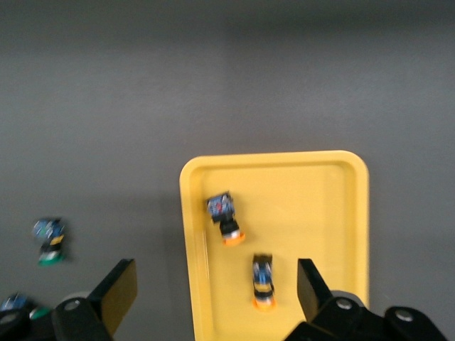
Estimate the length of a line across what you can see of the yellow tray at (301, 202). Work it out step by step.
True size ≈ 27.0 cm
Opposite edges: (186, 250), (368, 243)
Size in pixels = √((368 - 186)² + (250 - 243)²) = 182 px
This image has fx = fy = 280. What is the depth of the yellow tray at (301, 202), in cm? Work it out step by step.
Depth = focal length × true size / size in pixels = 280 × 27.0 / 182 = 41.5 cm
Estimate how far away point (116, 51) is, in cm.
43.7
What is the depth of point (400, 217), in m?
0.401
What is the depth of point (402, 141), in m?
0.385
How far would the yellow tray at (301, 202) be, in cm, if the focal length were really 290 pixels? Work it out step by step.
Depth = focal length × true size / size in pixels = 290 × 27.0 / 182 = 43.0 cm
